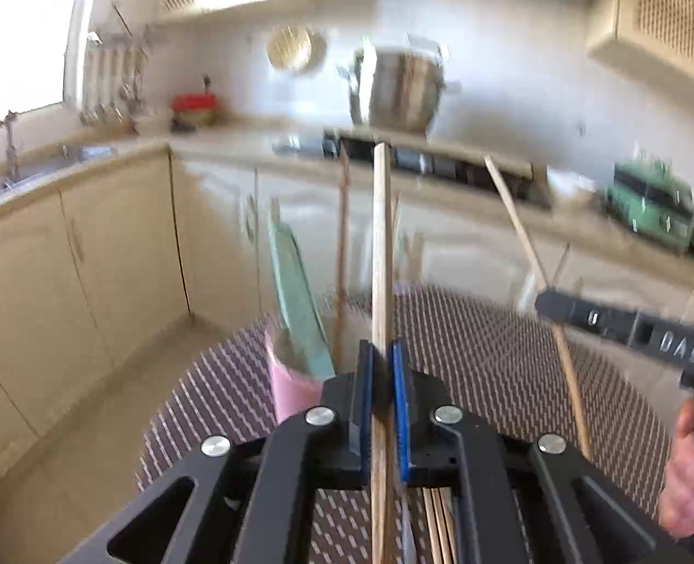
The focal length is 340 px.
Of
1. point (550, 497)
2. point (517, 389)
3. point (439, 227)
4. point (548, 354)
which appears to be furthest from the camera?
point (439, 227)

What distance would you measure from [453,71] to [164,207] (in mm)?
1163

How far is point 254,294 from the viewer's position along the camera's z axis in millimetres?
1113

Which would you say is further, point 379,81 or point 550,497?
point 379,81

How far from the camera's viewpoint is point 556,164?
1.015 m

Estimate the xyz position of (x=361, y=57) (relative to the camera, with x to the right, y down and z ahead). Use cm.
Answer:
(2.7, -65.1, 81.8)

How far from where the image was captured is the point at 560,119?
933 millimetres

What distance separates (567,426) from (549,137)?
110.5 centimetres

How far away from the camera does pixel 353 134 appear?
0.859 metres

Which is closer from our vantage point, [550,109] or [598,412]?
[598,412]

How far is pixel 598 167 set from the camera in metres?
0.941

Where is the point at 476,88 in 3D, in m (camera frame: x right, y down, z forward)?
(0.463, -0.713, 1.018)

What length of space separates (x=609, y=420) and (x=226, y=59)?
6.303 feet

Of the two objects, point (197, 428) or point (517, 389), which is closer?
point (197, 428)

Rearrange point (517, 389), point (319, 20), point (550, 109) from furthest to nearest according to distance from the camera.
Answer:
point (319, 20), point (550, 109), point (517, 389)

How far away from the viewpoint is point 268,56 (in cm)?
121.2

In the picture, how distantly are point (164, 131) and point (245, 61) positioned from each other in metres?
0.522

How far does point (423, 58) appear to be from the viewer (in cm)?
77.6

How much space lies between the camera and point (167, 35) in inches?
45.89

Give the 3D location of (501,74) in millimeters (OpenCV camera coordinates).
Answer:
(548, -753, 952)

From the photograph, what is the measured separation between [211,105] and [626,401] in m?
1.848

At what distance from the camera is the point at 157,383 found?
1058 mm

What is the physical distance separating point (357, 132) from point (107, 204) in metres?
0.791
